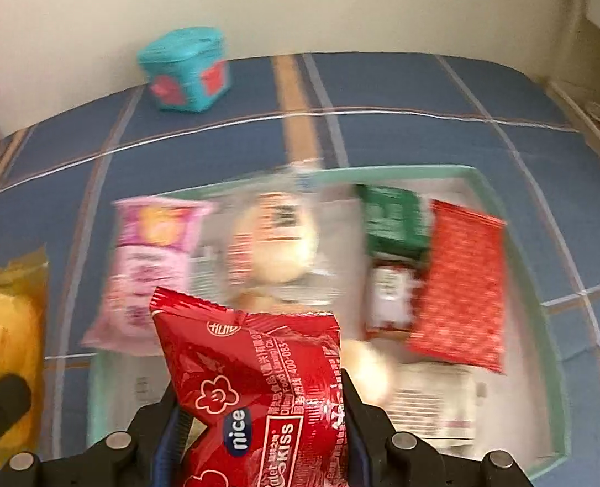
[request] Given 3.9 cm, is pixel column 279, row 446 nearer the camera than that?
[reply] No
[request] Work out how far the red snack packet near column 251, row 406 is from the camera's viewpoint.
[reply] Looks like 8.0 cm.
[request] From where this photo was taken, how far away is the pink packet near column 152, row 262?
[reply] 17.0 cm, roughly.
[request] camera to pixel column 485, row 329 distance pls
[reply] Pixel column 485, row 329 sits about 17.3 cm away.
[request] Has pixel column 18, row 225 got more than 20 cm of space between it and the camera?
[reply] Yes
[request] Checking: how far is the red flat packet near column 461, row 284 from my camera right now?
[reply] Close to 19.2 cm.
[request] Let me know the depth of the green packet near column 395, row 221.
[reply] Looks like 21.6 cm.
